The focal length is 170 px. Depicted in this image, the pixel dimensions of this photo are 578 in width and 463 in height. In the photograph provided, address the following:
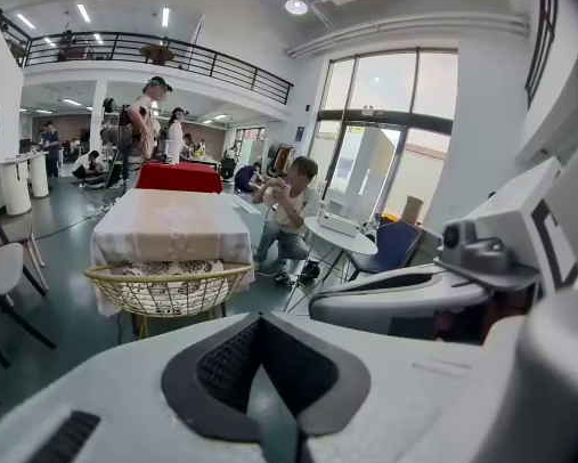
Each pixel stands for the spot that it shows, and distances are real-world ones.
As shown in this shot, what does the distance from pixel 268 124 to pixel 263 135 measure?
15.56 inches

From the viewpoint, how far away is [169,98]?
3.213m

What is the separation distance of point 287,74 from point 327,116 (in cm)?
205.4

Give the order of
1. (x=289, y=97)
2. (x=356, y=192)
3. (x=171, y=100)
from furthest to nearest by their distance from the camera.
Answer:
(x=289, y=97) → (x=171, y=100) → (x=356, y=192)

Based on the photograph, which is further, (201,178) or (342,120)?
(342,120)

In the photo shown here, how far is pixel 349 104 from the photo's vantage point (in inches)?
146.63

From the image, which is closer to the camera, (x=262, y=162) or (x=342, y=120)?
(x=342, y=120)

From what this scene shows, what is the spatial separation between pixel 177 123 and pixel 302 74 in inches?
171.51

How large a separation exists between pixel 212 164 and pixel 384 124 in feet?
11.963

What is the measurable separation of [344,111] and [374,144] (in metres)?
2.100

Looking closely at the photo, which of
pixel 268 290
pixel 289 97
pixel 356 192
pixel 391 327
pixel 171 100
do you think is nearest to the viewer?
pixel 391 327

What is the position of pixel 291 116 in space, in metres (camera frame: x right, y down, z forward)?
(0.164, -3.503, 4.726)

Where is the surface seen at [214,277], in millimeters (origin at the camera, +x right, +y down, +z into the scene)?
(-154, 99, 334)

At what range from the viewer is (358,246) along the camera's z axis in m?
0.976

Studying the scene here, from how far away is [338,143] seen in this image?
4.096 meters

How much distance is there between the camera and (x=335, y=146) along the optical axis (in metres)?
4.137

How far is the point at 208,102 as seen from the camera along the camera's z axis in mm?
3772

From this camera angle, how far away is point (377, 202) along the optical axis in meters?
3.562

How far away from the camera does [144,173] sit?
1124 millimetres

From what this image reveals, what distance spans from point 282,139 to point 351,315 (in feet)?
19.153

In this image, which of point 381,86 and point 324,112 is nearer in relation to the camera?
point 381,86

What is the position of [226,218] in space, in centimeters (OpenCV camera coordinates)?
(-30.3, -6.4, 79.7)

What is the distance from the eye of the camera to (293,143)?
4.809 meters
